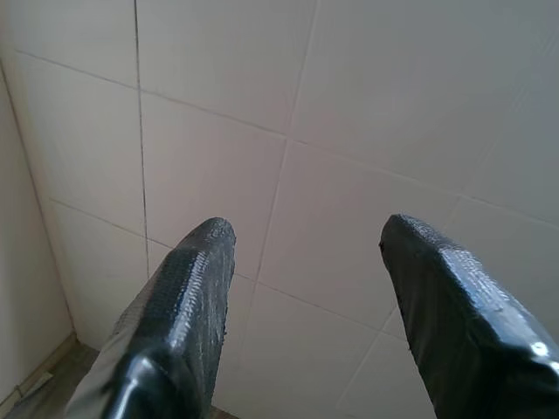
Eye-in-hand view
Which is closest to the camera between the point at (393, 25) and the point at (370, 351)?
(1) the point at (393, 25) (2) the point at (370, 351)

1

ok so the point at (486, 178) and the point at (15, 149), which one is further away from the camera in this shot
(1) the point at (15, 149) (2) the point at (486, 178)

1

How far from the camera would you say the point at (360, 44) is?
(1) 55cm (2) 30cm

2

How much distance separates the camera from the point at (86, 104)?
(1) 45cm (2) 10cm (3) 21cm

1

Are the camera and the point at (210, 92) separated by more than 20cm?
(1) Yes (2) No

1

